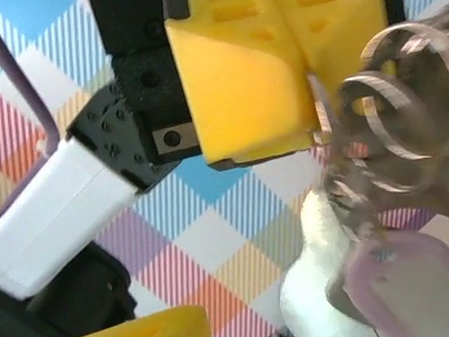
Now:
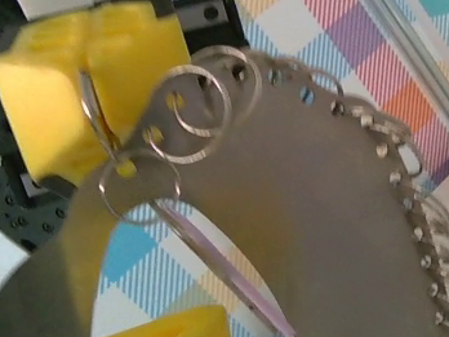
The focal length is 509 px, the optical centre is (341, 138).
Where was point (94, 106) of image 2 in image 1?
moved
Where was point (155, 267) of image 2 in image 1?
[248, 192]
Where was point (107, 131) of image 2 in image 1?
moved
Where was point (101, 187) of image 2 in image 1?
moved
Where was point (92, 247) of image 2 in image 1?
moved
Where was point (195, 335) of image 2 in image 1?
on the gripper
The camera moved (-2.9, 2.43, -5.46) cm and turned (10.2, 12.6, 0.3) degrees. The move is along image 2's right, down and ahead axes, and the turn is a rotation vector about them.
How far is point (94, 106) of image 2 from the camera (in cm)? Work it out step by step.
Match in image 1: it moved, so can't triangulate
Depth by eye ≈ 11.5 cm
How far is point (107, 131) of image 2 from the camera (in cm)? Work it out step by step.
Match in image 1: it moved, so can't triangulate
Depth by eye ≈ 11.8 cm
